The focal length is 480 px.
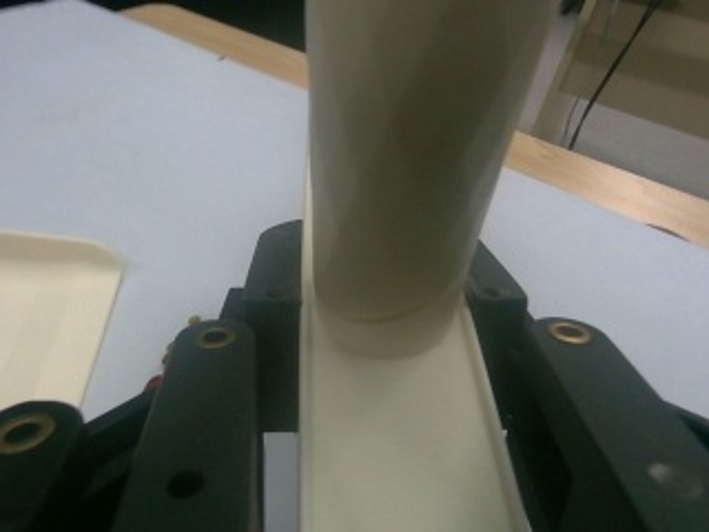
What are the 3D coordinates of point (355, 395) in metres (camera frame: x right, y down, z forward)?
(0.000, 0.021, 0.076)

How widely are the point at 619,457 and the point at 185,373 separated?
5.5cm

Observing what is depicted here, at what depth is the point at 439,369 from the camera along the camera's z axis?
0.080m

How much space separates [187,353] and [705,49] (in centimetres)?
140.2

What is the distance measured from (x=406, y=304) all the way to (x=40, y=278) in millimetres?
185

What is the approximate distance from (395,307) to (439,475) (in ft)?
0.087

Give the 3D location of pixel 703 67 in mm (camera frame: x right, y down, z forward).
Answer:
(786, -448, 1124)

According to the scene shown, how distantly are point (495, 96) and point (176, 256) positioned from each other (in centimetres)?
18.9

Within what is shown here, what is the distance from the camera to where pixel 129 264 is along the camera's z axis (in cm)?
21.0

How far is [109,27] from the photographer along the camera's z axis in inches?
16.04

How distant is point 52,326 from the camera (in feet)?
0.596

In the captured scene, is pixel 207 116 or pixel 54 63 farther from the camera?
pixel 54 63

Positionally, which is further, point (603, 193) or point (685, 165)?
point (685, 165)

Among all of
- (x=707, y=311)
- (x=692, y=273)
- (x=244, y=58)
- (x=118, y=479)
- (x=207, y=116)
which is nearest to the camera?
(x=118, y=479)

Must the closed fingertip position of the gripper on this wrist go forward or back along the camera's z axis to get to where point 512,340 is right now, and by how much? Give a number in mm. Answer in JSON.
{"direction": "back", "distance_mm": 25}

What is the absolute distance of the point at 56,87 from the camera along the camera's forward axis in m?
0.320

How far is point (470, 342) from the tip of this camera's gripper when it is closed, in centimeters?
3.5

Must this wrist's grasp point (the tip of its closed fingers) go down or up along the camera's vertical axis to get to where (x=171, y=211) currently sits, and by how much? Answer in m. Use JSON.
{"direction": "up", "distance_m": 0.036}

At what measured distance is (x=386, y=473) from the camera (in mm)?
67

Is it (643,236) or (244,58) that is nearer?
(643,236)

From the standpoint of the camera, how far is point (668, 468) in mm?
53

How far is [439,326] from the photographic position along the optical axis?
84 mm

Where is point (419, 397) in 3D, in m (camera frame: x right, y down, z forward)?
(0.010, 0.021, 0.076)

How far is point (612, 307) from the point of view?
23.4cm

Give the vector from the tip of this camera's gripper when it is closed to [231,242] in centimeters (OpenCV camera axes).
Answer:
(-6.2, -2.0, 11.7)

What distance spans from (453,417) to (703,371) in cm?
19.4

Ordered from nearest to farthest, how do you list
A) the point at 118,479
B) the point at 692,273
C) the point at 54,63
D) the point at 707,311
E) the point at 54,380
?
the point at 118,479
the point at 54,380
the point at 707,311
the point at 692,273
the point at 54,63
